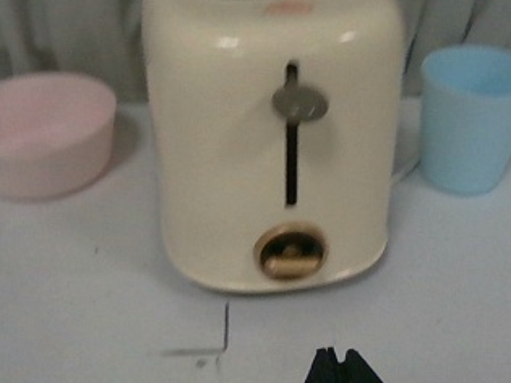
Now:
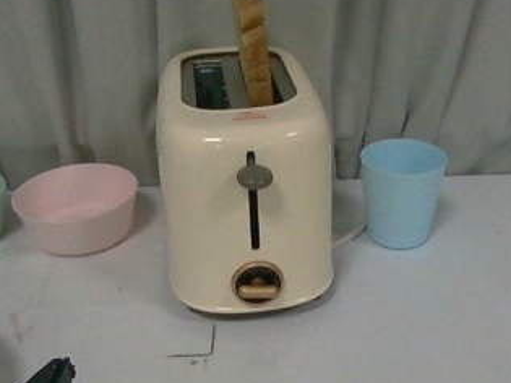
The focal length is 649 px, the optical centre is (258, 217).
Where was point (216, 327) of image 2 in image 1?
[230, 308]
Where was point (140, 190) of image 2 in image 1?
[120, 110]
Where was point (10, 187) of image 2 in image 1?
out of view
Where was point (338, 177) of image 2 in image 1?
hidden
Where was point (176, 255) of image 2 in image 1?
[173, 211]
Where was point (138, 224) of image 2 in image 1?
[119, 156]
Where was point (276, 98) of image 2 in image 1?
out of view
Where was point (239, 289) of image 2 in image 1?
[265, 261]
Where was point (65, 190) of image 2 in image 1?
[21, 110]
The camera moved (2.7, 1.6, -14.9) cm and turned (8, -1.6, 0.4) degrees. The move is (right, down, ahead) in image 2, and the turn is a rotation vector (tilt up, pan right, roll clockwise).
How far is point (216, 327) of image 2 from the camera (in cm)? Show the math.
In image 1: (230, 308)
Lens distortion: small
Corrected for the turn = (230, 308) rotated by (-8, 1.6, -0.4) degrees = (249, 403)
Disparity in y = 403 - 327 = 76 px
Pixels from centre = 403 - 217 = 186 px
Depth = (focal length × move down - pixels from centre × move ahead) / disparity = (649 × 1.6 - 186 × (-14.9)) / 76 = (1038.4 - (-2771.4)) / 76 = 3809.8 / 76 = 50.1 cm
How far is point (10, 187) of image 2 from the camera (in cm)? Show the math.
In image 1: out of view, so can't triangulate
Estimated depth ≈ 70.0 cm
